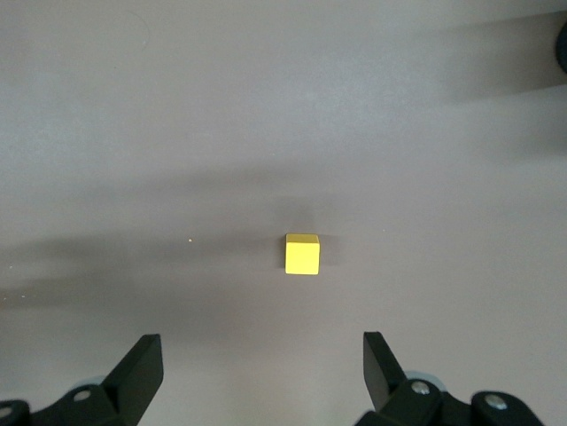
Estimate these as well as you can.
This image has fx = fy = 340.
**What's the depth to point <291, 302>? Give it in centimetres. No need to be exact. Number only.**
58

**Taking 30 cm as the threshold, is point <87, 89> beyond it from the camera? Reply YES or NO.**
YES.

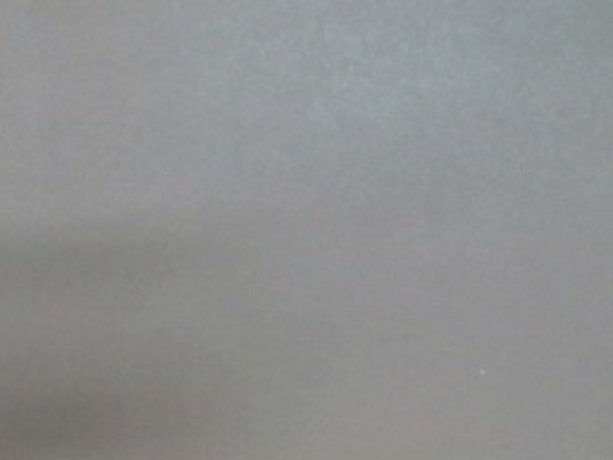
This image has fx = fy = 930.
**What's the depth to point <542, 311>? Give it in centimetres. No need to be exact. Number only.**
56

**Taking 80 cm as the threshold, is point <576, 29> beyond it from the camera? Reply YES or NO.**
NO.

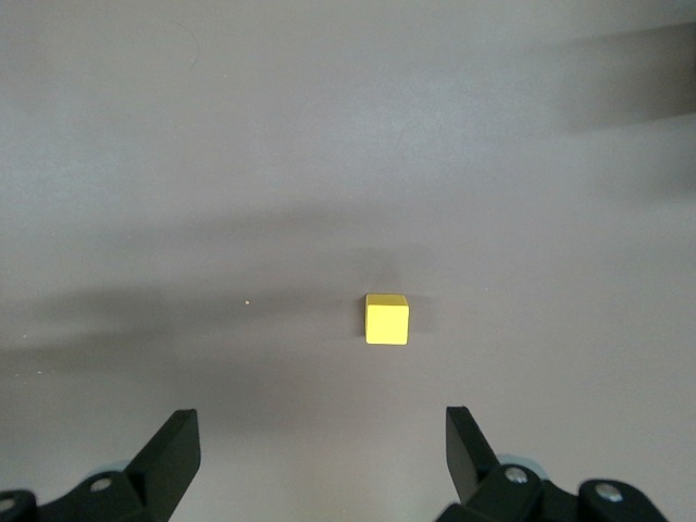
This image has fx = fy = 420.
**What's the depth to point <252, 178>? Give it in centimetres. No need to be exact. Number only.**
52

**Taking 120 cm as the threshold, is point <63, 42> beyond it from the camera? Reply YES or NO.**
NO.

